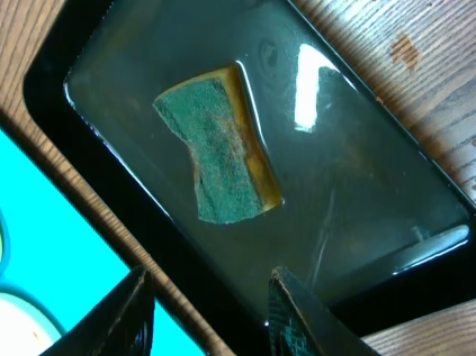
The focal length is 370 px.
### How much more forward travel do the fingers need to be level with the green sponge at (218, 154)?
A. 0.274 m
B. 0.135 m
B. 0.135 m

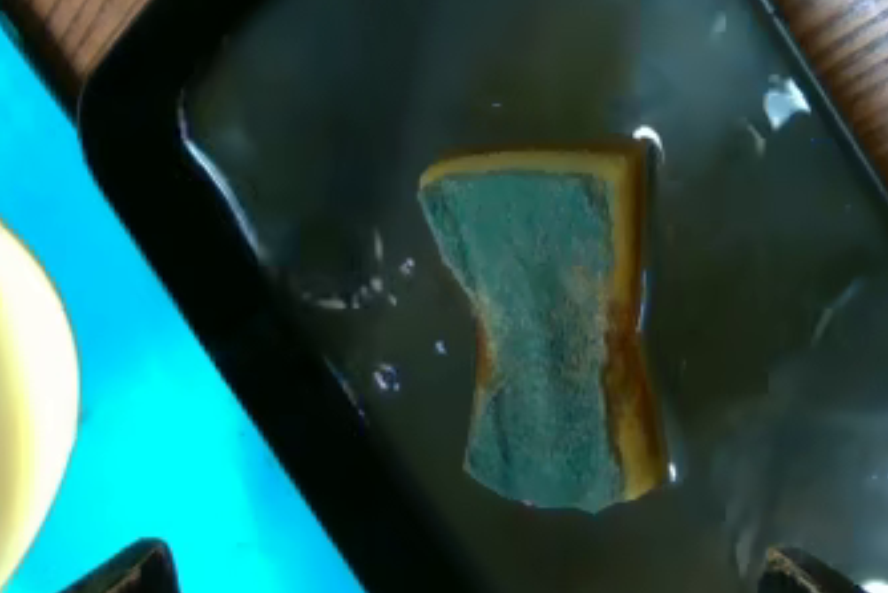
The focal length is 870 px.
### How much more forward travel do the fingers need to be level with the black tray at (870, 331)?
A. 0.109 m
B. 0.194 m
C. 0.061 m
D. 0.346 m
A. 0.109 m

